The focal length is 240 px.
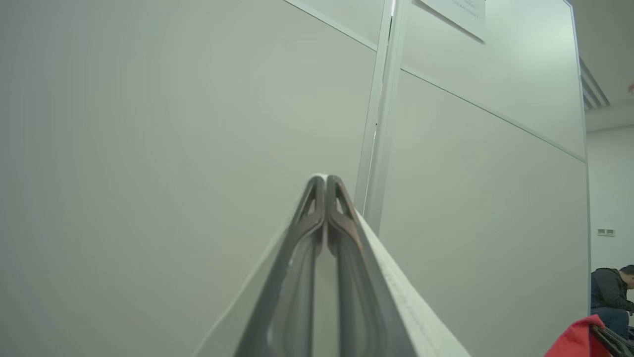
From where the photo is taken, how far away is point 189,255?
0.385 meters

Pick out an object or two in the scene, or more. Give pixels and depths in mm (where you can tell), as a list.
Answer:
- seated person [611,297]
- garment [411,308]
- partition post [381,124]: 588 mm
- notice [455,12]: 747 mm

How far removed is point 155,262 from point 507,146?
3.231ft

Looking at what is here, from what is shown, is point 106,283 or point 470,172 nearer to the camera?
point 106,283

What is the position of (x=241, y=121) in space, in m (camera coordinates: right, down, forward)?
(-0.140, -0.093, 0.454)

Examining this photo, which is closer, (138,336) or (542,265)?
(138,336)

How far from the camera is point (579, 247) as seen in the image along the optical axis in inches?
34.94

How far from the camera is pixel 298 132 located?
49.8 cm

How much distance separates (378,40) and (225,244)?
59.1cm

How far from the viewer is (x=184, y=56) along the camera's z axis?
0.425 m

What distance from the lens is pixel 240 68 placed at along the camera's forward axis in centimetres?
46.4

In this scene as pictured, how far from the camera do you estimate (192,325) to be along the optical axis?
0.370 metres

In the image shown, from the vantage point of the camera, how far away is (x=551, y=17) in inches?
36.75

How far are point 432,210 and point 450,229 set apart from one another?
0.081 meters

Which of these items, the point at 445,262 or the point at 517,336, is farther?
the point at 517,336

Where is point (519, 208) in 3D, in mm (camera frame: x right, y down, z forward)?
(656, 121, 764)

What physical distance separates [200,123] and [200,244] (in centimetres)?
20.7

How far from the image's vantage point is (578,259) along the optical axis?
878mm
